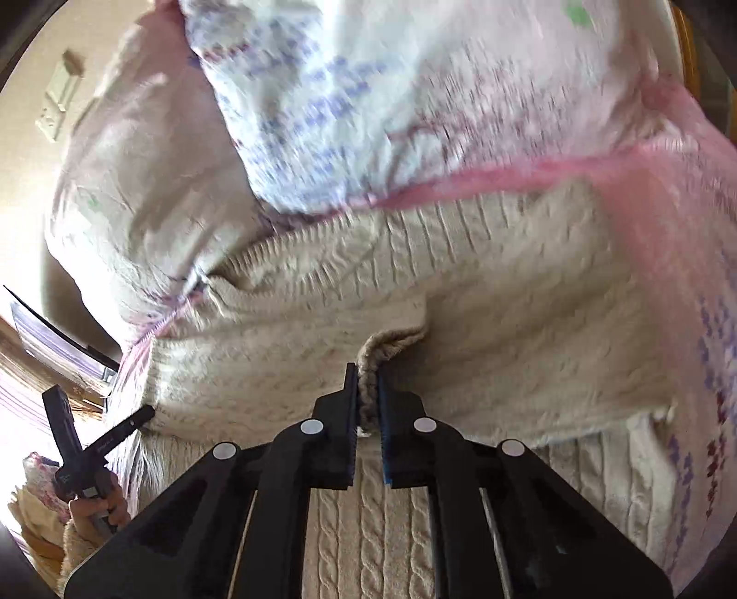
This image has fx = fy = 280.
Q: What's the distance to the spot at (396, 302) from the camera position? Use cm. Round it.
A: about 18cm
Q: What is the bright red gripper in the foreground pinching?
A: The gripper is black, not red, and it is pinching a fold of beige knitted fabric.
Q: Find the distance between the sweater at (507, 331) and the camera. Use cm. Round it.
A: about 13cm
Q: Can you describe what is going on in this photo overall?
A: A black gripper is pinching a fold of a beige cable-knit garment spread out on a bed with pink, flower-patterned bedding. Pillows with floral prints lie behind it. At the lower left, a hand holds another black gripper-like device near the garment's edge.
